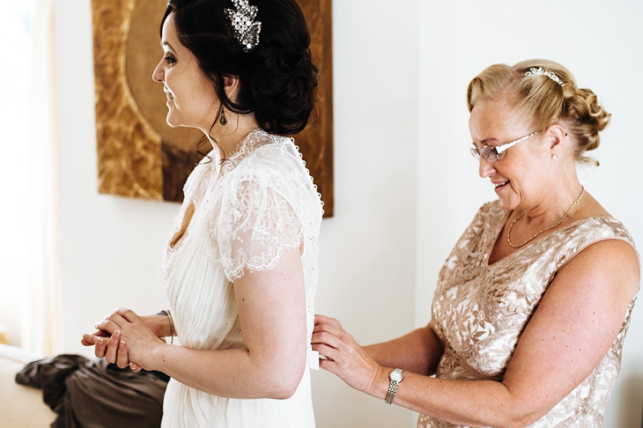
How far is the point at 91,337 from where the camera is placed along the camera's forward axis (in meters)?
1.19

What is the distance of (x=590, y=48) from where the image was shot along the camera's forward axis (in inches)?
74.6

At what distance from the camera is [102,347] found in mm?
1160

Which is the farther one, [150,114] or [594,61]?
[150,114]

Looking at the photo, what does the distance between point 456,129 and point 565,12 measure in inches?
18.2

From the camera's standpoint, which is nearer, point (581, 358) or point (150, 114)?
point (581, 358)

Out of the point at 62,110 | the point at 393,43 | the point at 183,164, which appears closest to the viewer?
the point at 393,43

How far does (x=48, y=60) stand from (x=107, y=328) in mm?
2741

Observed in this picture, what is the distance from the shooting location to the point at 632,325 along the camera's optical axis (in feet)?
6.39

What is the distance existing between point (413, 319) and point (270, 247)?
973 mm

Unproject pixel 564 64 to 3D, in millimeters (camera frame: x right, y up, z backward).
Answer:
(711, 438, -1919)

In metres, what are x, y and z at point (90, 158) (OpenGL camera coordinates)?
(-0.96, 0.23, -2.67)

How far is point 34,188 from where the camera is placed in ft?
11.8

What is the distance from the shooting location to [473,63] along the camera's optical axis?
198cm

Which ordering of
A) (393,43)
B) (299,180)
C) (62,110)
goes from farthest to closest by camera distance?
(62,110), (393,43), (299,180)

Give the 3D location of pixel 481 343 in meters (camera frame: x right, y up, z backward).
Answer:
(0.32, -0.26, -1.32)

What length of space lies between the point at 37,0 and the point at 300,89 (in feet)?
9.14

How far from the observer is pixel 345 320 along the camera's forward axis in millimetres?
2048

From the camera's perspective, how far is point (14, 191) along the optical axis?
4.10 m

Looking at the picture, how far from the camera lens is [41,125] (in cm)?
354

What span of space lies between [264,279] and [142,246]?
160 centimetres

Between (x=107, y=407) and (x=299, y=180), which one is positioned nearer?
(x=299, y=180)

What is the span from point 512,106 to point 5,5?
12.0ft
